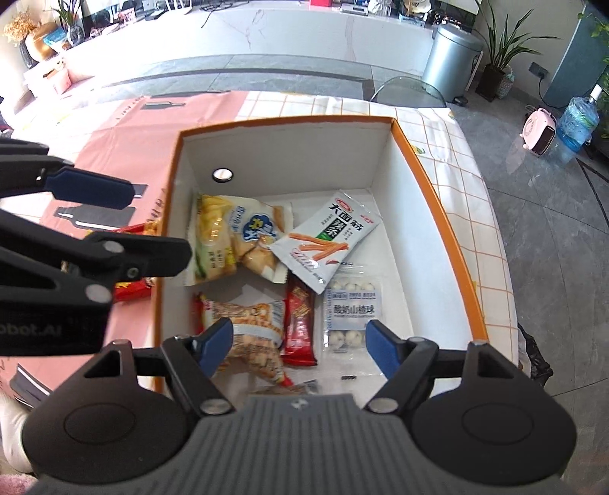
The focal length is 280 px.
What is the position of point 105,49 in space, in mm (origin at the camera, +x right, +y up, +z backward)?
(-1316, 1400, -1184)

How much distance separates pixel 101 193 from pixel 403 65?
1.709 metres

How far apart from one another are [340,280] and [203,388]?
23.7 cm

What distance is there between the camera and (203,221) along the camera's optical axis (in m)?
0.251

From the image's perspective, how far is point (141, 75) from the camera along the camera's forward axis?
1285 mm

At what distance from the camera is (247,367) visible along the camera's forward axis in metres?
0.246

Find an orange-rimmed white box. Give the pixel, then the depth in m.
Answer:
(438, 213), 0.207 m

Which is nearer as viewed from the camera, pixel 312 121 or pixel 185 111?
pixel 312 121

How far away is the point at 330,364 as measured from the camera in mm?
258

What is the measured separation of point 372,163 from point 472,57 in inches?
52.23

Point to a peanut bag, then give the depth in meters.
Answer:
(251, 324), 0.223 meters

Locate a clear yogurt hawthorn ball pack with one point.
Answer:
[352, 305]

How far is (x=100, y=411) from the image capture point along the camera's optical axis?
4.5 centimetres

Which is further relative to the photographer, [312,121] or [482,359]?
[312,121]

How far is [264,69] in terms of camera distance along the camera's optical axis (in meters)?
1.253

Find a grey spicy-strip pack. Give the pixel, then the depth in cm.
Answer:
(327,240), 28.9 cm

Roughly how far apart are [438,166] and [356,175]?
6.28 inches

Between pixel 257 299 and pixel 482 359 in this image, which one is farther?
pixel 257 299

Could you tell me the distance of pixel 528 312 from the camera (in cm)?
72.0

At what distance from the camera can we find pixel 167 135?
397mm

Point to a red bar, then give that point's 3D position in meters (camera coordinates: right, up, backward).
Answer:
[301,320], at (0.001, -0.059, -0.261)

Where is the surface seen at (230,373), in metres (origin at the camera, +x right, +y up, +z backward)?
(-0.065, -0.107, -0.243)
